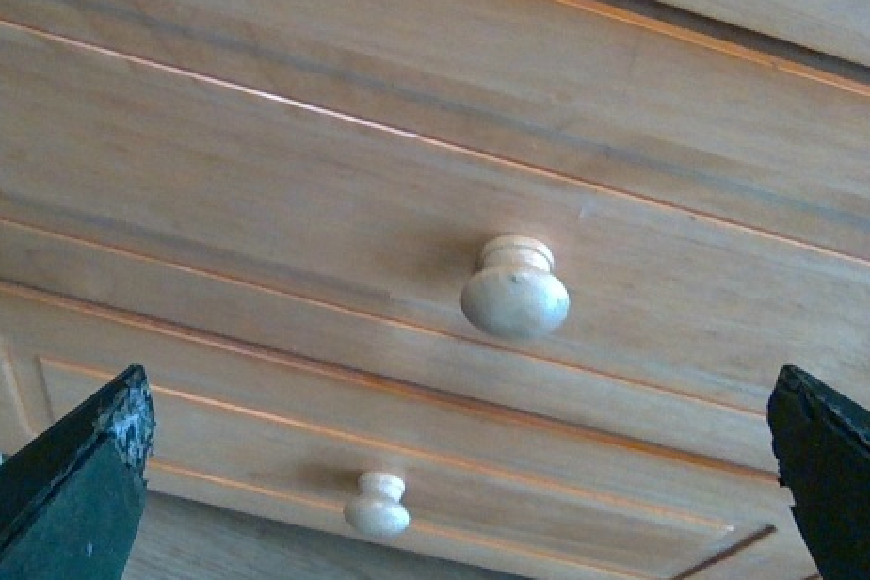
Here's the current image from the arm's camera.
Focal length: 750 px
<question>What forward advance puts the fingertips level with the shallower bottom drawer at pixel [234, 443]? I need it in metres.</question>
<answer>0.133</answer>
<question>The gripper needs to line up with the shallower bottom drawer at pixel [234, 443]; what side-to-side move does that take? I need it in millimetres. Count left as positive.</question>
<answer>68</answer>
